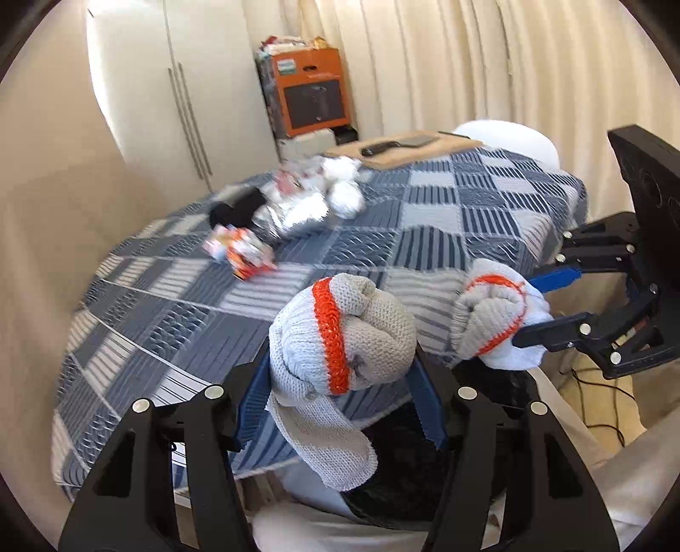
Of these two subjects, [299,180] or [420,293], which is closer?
[420,293]

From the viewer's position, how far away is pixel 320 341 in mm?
91

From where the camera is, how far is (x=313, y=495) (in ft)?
1.02

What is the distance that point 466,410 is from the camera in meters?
0.07

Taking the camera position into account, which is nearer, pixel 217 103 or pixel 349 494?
pixel 349 494

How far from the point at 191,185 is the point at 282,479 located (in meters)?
1.60

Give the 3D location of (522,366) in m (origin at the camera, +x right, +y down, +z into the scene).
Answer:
(0.118, 0.058, 0.131)

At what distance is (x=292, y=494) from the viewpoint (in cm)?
32.2

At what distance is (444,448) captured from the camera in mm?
62

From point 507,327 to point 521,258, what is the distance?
6.75 inches

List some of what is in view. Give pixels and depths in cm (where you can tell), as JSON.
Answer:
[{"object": "orange band", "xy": [331, 337]}, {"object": "white chair", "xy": [509, 136], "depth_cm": 53.5}]

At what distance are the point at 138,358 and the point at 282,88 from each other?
147.8cm

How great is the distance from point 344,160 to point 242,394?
15.40 inches

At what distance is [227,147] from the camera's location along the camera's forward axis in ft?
4.55

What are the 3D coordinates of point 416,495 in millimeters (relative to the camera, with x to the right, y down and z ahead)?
(81, 231, 195)

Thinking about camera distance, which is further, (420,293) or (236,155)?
(236,155)

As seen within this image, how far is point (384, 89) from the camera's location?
109.8 cm

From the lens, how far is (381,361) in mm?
92
